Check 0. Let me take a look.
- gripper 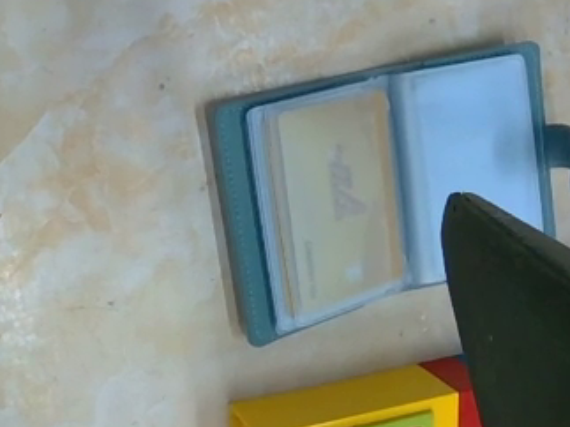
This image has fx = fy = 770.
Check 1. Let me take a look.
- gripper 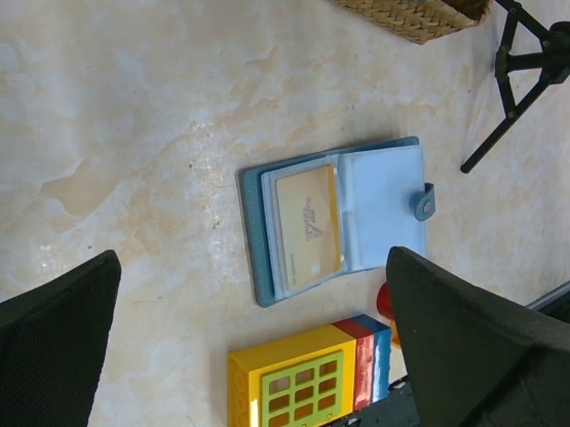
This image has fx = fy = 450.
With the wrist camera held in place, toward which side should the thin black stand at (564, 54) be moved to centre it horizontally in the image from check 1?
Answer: Left
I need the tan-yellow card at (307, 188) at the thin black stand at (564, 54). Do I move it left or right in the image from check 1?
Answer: Right
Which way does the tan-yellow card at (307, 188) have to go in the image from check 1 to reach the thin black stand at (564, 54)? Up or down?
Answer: Up
